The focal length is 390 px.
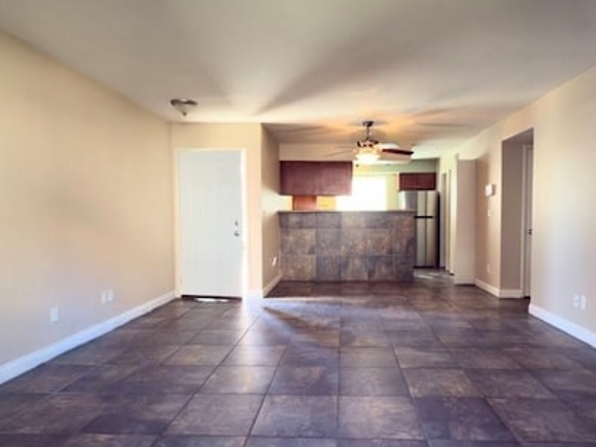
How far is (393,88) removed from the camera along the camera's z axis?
12.6 feet

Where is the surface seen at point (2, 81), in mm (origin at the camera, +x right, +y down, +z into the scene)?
(-2024, -981, 2891)

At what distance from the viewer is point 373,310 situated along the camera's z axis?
4807 millimetres

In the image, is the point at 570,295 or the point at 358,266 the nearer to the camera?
the point at 570,295

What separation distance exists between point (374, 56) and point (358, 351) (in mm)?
2452

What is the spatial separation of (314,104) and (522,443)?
3.69 meters

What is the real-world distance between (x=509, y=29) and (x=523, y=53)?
0.52 meters

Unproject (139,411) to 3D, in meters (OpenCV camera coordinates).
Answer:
(-0.94, 1.13, 2.42)

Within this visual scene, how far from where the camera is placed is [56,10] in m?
2.56

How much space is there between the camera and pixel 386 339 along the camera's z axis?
12.0ft

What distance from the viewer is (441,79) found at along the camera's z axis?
3.57m

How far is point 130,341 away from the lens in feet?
12.4

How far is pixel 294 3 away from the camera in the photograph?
7.74ft

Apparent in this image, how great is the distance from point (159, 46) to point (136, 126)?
6.18 ft

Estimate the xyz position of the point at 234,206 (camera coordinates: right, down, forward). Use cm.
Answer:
(-86, -23, 559)

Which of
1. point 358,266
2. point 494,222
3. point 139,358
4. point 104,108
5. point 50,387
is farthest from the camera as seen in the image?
point 358,266

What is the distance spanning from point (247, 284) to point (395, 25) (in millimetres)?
3964

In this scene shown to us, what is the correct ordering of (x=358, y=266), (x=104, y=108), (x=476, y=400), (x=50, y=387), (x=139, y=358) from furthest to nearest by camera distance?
1. (x=358, y=266)
2. (x=104, y=108)
3. (x=139, y=358)
4. (x=50, y=387)
5. (x=476, y=400)

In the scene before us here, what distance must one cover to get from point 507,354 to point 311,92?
3.07m

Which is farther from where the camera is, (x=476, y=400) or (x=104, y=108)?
(x=104, y=108)

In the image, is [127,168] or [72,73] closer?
[72,73]

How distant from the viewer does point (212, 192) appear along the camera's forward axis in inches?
221

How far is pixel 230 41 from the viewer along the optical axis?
114 inches
